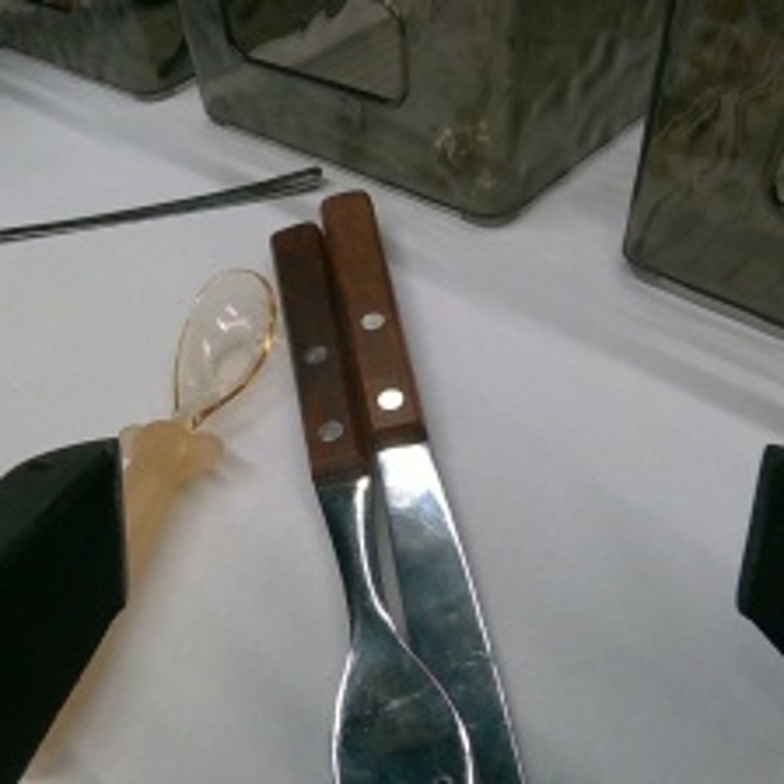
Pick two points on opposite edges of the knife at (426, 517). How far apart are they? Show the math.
Physical size ≈ 1.3 cm
Edges: (389, 528), (450, 511)
Apparent size = √((450 - 389)² + (528 - 511)²) = 63 px
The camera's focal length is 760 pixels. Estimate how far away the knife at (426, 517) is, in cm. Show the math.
Distance from the camera = focal length · physical size / apparent size = 760 · 1.3 / 63 = 15.7 cm
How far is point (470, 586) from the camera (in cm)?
15.0
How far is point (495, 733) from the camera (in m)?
0.13
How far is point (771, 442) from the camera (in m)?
0.17
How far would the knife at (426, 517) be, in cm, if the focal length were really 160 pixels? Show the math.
Distance from the camera = focal length · physical size / apparent size = 160 · 1.3 / 63 = 3.3 cm
